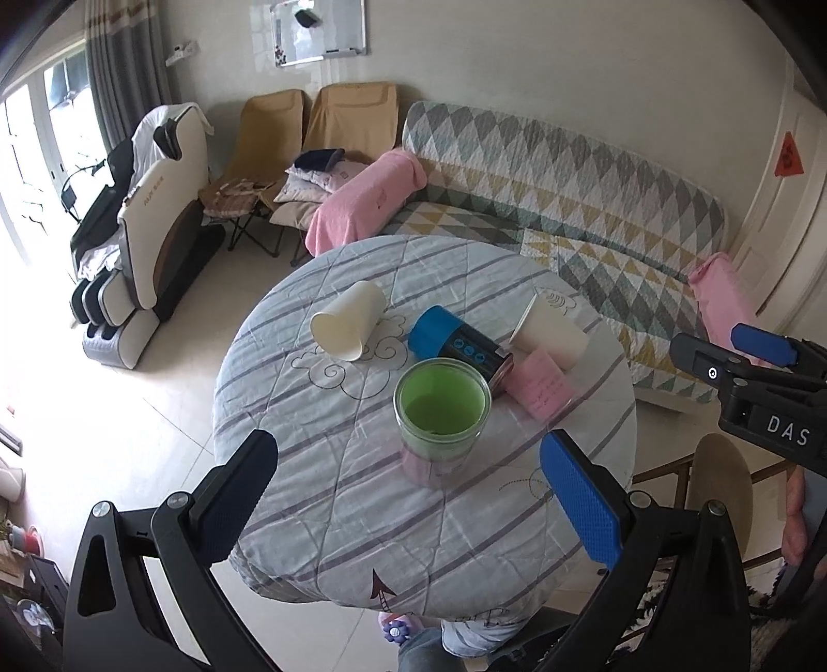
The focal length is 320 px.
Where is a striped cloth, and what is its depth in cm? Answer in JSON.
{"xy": [340, 528], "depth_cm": 26.5}
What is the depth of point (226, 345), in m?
1.307
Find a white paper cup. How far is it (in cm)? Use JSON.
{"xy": [342, 327], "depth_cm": 35.1}
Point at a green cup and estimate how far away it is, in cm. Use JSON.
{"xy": [440, 397], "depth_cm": 24.7}
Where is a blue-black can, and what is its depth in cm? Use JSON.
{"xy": [438, 334], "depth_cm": 34.5}
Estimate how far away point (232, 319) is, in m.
1.401
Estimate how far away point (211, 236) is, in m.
1.680
